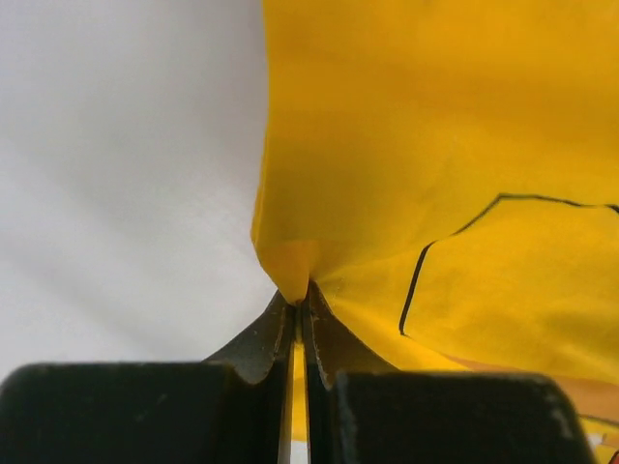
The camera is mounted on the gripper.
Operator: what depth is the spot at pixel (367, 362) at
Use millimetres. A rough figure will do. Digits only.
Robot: 75
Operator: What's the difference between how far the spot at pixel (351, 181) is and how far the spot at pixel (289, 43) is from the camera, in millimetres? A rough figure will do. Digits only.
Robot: 20
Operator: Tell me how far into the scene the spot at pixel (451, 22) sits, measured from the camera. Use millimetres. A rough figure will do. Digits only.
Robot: 97
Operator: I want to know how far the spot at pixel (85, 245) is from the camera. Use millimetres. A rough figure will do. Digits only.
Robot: 155
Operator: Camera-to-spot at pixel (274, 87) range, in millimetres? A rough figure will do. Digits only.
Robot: 111
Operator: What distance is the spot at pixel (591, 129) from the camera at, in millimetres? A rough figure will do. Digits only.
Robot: 106
